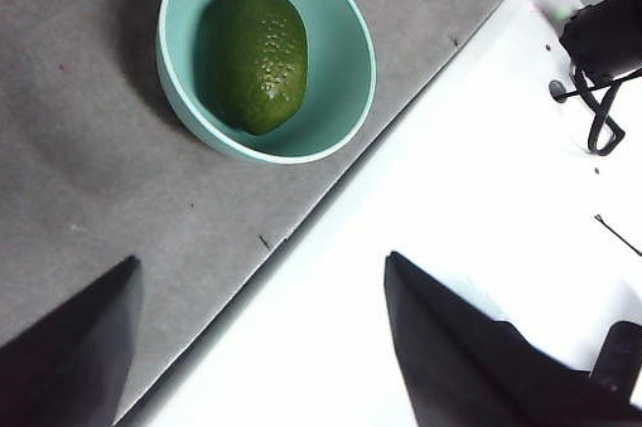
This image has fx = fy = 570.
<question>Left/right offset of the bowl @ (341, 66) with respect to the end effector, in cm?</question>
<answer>4.2cm to the right</answer>
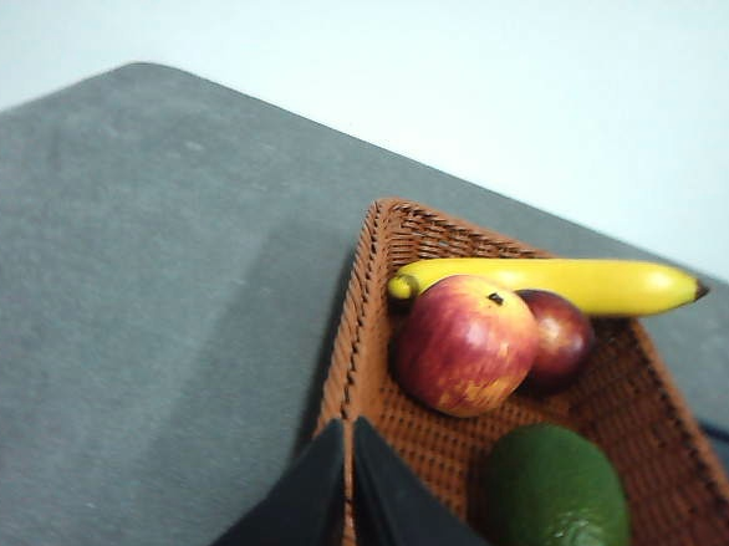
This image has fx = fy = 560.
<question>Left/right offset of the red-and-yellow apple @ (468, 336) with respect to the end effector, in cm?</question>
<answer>5.7cm to the right</answer>
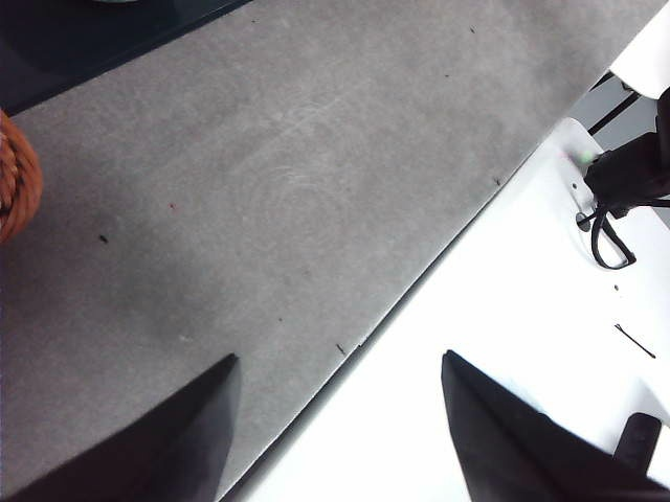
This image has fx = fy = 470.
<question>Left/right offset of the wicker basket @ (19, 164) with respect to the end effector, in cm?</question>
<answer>14.0cm to the left</answer>
